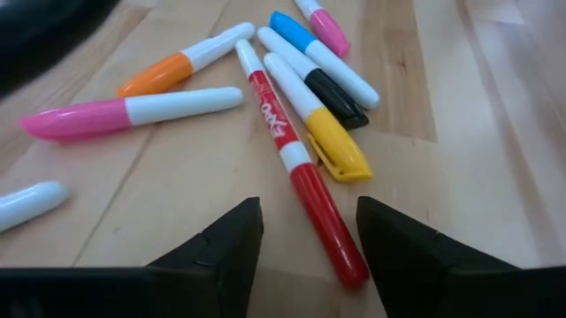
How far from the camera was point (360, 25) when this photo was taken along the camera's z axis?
0.596 ft

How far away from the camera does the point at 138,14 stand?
16.9 centimetres

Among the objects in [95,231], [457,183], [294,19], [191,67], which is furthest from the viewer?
[294,19]

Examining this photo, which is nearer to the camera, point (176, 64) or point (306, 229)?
point (306, 229)

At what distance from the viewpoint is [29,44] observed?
14.7cm

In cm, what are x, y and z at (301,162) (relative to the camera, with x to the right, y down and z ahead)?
(0.6, 0.0, 11.1)

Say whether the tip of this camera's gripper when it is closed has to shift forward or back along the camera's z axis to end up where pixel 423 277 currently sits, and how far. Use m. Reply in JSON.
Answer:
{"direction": "back", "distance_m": 0.044}

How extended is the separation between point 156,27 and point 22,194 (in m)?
0.113

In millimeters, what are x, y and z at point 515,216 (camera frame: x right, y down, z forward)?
(92, 22, 114)

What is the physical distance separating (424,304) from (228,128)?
0.096m

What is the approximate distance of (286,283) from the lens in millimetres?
93

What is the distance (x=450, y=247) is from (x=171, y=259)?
64 millimetres

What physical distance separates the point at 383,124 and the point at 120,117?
11.6 centimetres

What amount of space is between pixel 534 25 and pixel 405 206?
19.5 centimetres

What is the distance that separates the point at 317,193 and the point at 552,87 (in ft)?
0.531

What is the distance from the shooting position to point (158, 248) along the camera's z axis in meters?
0.095

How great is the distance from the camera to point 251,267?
9.0 centimetres

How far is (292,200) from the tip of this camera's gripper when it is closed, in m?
0.009

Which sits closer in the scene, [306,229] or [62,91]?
[306,229]

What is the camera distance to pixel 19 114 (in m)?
0.122

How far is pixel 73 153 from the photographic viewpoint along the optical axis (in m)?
0.113

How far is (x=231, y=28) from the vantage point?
157mm

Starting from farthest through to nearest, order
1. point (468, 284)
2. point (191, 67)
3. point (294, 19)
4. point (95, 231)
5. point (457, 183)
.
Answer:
point (294, 19)
point (191, 67)
point (457, 183)
point (95, 231)
point (468, 284)

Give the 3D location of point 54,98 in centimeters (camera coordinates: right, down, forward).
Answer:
(-10.4, -2.9, 12.8)

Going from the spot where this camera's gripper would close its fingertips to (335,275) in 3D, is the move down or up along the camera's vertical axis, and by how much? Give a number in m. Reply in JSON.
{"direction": "down", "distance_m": 0.019}

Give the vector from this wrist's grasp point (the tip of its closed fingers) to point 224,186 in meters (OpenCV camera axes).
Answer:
(-0.033, -0.009, 0.001)

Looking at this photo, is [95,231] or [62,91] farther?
[62,91]
